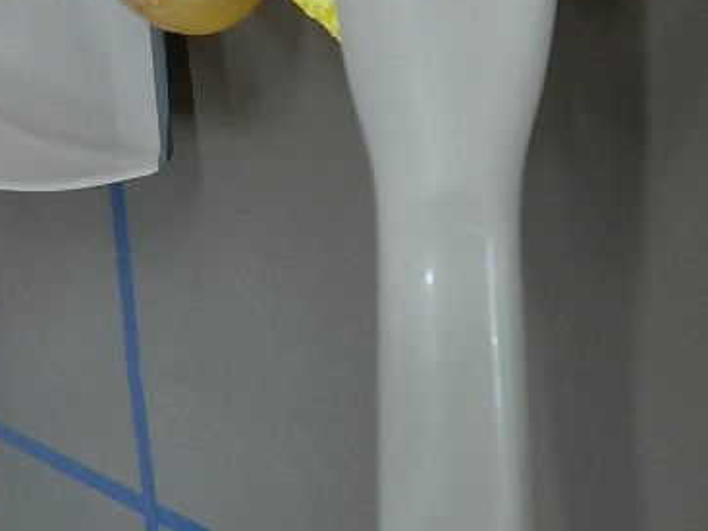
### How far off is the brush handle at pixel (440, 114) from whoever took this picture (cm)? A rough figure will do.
14

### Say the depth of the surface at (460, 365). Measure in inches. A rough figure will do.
5

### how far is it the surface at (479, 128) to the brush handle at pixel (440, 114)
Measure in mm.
6

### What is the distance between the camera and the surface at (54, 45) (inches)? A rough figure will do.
15

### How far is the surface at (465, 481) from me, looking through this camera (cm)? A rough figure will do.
14

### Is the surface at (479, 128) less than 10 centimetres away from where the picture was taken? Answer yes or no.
No.

